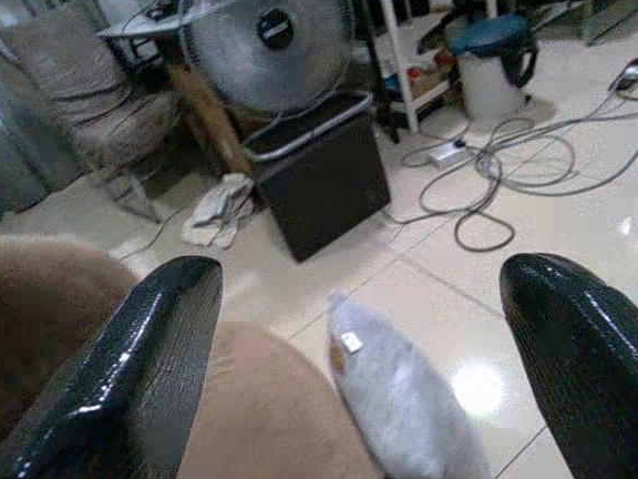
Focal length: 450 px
Q1. i need the depth for the surface at (368, 413)
Use meters. Digits only.
A1. 0.533

Q2. Give the depth of the surface at (291, 34) relative to the camera. Use meters. Digits only.
A2. 1.147

Q3. Using depth, how far is the surface at (598, 356) from the surface at (368, 413) in meters? Digits only.
A3. 0.501

Q4. For this image, determine the depth of the surface at (598, 356). Use meters. Digits only.
A4. 0.069

Q5. I want to know how far the surface at (452, 407) is from the camera. Use meters. Digits only.
A5. 0.544

Q6. How far does the surface at (444, 223) lie from the point of view of this shot in meters? Digits only.
A6. 1.281

